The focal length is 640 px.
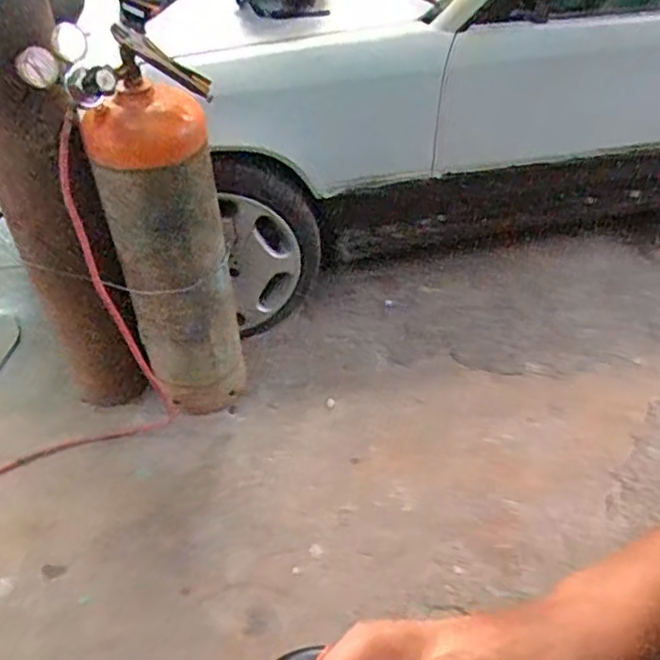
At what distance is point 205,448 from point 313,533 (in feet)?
1.365

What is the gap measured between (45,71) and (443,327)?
1.339 m

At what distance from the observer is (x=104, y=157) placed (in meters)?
1.376

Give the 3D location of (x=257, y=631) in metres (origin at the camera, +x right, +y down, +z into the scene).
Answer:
(-0.169, 0.706, 1.504)

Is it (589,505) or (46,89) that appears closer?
(46,89)

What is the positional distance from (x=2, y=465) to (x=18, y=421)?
383 mm

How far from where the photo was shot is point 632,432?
181.2cm

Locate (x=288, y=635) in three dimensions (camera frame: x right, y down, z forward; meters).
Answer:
(-0.098, 0.715, 1.503)

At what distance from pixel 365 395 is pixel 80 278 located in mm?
837

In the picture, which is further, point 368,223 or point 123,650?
point 368,223

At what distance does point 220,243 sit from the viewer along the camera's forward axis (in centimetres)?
166.9

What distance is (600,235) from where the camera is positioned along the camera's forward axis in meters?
2.331

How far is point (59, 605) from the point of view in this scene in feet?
4.874

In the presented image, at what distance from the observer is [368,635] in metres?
0.304

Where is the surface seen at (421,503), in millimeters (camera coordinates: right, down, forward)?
(236, 447, 1648)

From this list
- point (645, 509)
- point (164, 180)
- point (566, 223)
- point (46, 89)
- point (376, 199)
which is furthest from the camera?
point (566, 223)

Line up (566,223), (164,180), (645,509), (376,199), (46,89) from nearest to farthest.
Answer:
(46,89) → (164,180) → (645,509) → (376,199) → (566,223)

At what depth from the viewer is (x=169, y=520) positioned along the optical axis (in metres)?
1.668

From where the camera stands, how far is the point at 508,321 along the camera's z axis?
2.083m

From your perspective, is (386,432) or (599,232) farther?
(599,232)

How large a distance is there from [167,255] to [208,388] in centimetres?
45.1

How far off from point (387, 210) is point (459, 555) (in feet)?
3.230

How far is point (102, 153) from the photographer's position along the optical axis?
1.365 meters
